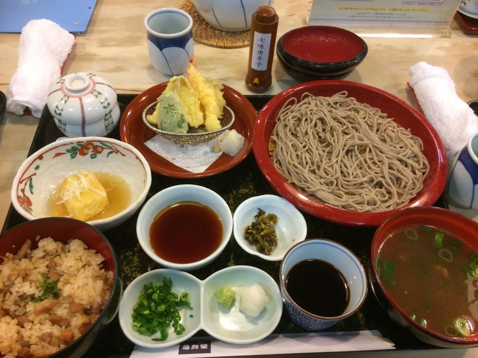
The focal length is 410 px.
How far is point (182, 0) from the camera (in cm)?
72.2
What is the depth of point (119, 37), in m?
0.661
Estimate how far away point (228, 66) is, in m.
0.628
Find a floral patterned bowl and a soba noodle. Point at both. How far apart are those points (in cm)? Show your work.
Floral patterned bowl: pixel (72, 162), depth ~ 46.7 cm
Soba noodle: pixel (347, 154), depth ~ 50.9 cm
Gap across the image ~ 32.2 cm
Depth gap = 50.9 - 46.7 = 4.2 cm
Total distance = sqrt(gap across the image**2 + depth gap**2) = sqrt(32.2**2 + 4.2**2) = 32.5 cm
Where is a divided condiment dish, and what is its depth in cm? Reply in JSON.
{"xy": [209, 306], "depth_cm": 39.8}
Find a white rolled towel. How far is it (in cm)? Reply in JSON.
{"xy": [37, 65], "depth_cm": 55.3}
